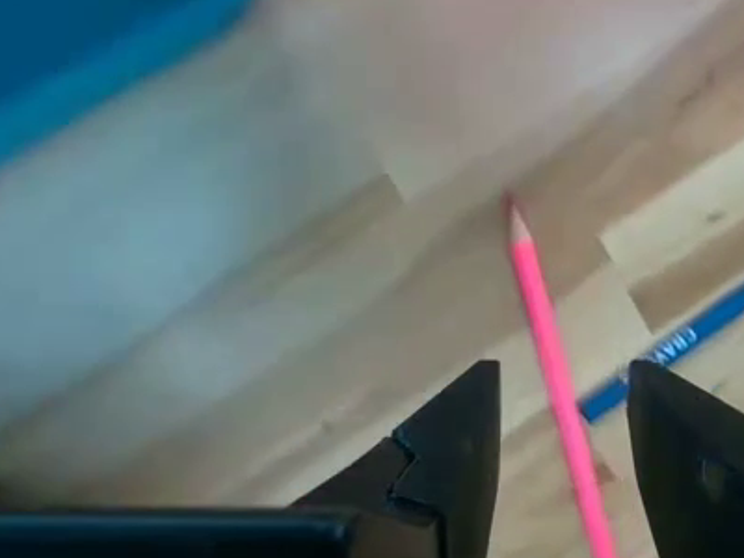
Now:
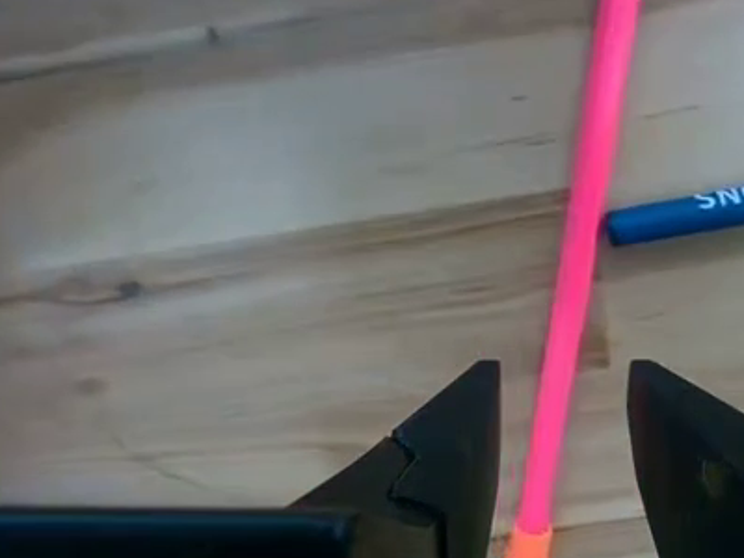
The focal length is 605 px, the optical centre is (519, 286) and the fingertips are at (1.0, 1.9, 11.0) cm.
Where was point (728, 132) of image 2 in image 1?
[620, 335]
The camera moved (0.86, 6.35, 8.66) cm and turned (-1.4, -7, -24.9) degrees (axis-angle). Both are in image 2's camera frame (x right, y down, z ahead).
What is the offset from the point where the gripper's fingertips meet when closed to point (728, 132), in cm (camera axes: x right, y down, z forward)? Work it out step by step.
In image 1: (620, 335)
Lens distortion: small
Corrected for the turn = (620, 335) rotated by (1.4, 7, 24.9) degrees = (667, 377)
Shift in y = 377 − 132 = 245 px
Pixels from centre = 377 − 286 = 91 px
Depth = (focal length × move down − pixels from centre × move ahead) / shift = (605 × 6.35 − 91 × 8.66) / 245 = (3841.75 − 788.06) / 245 = 3053.69 / 245 = 12.5 cm
Right of the camera = (x − centre x) × depth / focal length = (728 − 519) × 12.5 / 605 = 4.3 cm
Down from the camera = (y − centre y) × depth / focal length = (132 − 286) × 12.5 / 605 = -3.2 cm
Offset = (right, down, depth) − fingertips = (4.3, -3.2, 12.5) − (1.0, 1.9, 11.0) = (3.3, -5.1, 1.5) cm
Between the fingers? no
